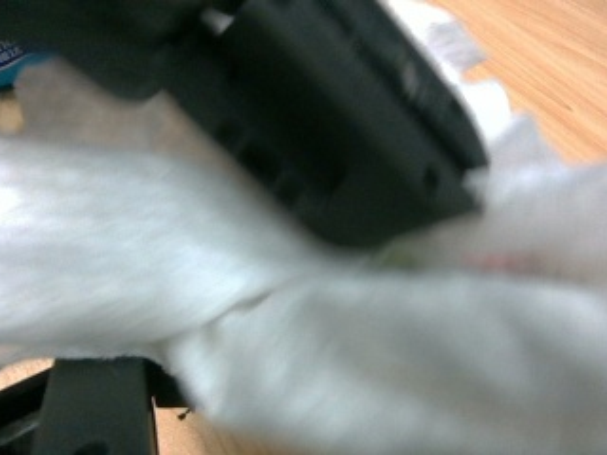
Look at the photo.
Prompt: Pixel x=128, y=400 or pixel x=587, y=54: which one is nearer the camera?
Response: Checking pixel x=128, y=400 against pixel x=587, y=54, the one with less depth is pixel x=128, y=400.

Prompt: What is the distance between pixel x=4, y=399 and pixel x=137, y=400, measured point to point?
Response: The direct distance between pixel x=4, y=399 and pixel x=137, y=400 works out to 0.032 metres.

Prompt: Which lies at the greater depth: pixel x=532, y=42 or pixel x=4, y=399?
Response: When pixel x=532, y=42 and pixel x=4, y=399 are compared by camera distance, the farther is pixel x=532, y=42.

